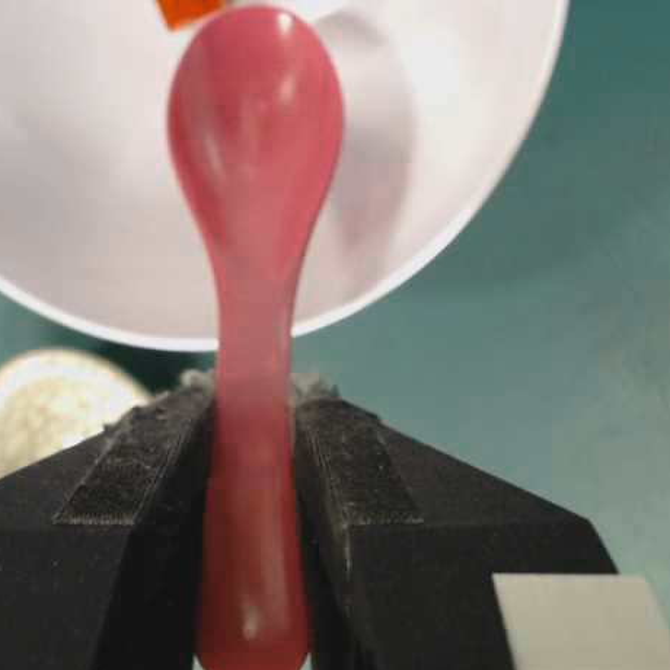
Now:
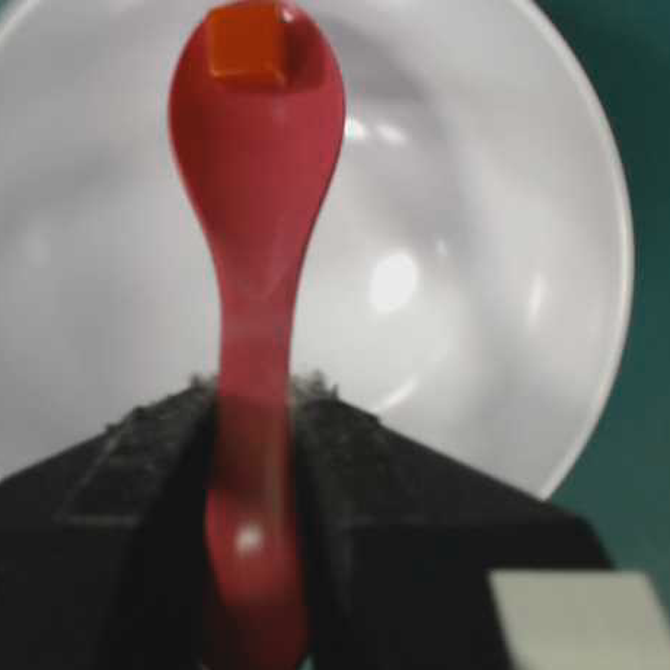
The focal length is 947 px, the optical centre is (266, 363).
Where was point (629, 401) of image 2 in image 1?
[582, 122]
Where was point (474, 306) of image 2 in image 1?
[419, 23]
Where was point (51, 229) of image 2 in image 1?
out of view
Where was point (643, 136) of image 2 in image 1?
out of view
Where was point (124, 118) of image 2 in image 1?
out of view
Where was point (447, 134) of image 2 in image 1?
out of view
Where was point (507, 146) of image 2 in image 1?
out of view
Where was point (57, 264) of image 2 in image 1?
out of view
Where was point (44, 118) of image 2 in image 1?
out of view
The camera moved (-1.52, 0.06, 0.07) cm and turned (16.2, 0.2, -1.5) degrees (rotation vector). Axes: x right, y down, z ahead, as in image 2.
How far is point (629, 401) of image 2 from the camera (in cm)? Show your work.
In image 1: (582, 122)
Lens distortion: small
With the camera's turn undone = (582, 122) rotated by (-16.2, -0.2, 1.5) degrees = (572, 403)
Parallax in x = 572 - 629 = -57 px
Pixels from centre = 572 - 266 = 306 px
Depth = (focal length * move right - pixels from centre * move ahead) / parallax = (947 * (-1.52) - 306 * 0.07) / (-57) = (-1439.44 - 21.42) / (-57) = -1460.86 / (-57) = 25.6 cm
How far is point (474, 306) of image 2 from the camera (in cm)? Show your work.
In image 1: (419, 23)
Lens distortion: small
With the camera's turn undone = (419, 23) rotated by (-16.2, -0.2, 1.5) degrees = (412, 308)
Parallax in x = 412 - 474 = -62 px
Pixels from centre = 412 - 266 = 146 px
Depth = (focal length * move right - pixels from centre * move ahead) / parallax = (947 * (-1.52) - 146 * 0.07) / (-62) = (-1439.44 - 10.22) / (-62) = -1449.66 / (-62) = 23.4 cm
